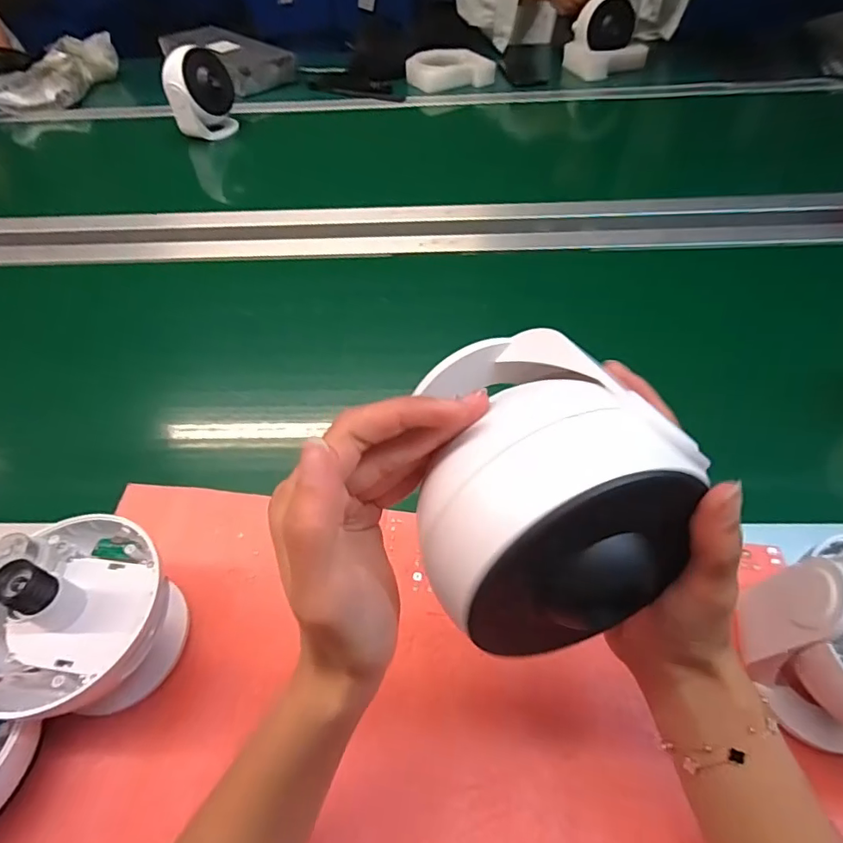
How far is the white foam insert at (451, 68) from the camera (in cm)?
110.1
